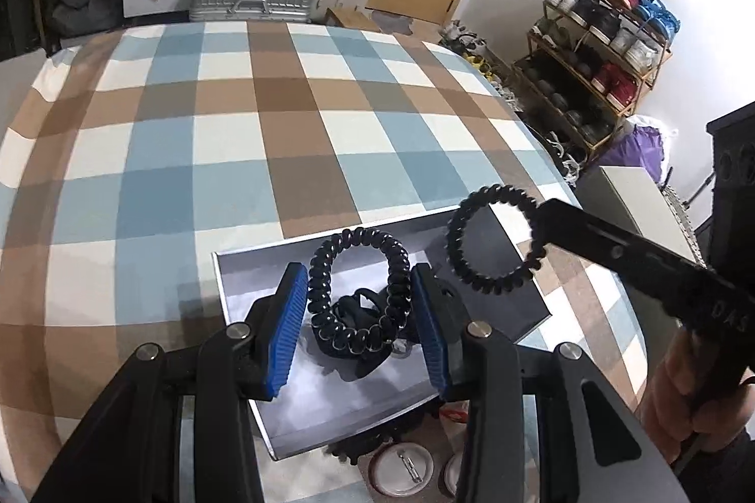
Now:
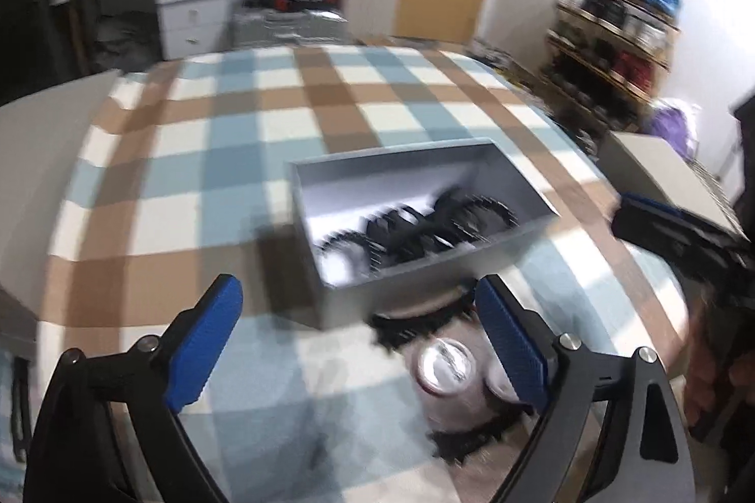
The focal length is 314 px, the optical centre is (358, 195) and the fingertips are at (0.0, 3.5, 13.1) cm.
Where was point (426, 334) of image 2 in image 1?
[383, 438]
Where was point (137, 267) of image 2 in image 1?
[51, 342]
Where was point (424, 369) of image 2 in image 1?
[379, 474]
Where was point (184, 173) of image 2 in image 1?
[99, 208]
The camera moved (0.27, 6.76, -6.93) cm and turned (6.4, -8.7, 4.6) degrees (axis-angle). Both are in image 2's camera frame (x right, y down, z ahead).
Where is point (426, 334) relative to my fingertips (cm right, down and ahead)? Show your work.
Same point in image 1: (383, 438)
Lens distortion: too large to triangulate
Estimated depth ≈ 19.4 cm
Right of the camera ≈ 4.6 cm
Down from the camera ≈ 9.4 cm
Offset = (right, down, depth) - fingertips = (4.6, 9.4, 19.4) - (0.0, 3.5, 13.1) = (4.6, 5.9, 6.3) cm
Between the fingers? no
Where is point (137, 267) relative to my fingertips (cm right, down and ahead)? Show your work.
Same point in image 1: (51, 342)
Lens distortion: too large to triangulate
Estimated depth ≈ 19.6 cm
Right of the camera ≈ -17.4 cm
Down from the camera ≈ 5.7 cm
Offset = (right, down, depth) - fingertips = (-17.4, 5.7, 19.6) - (0.0, 3.5, 13.1) = (-17.4, 2.2, 6.5) cm
Between the fingers? no
